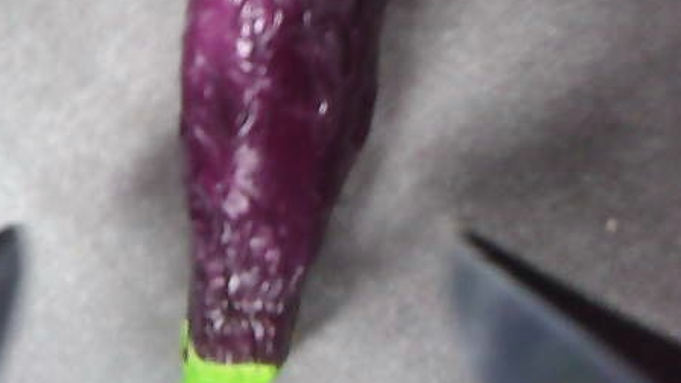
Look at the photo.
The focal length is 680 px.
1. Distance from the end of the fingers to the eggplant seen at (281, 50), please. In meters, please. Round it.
0.04 m.
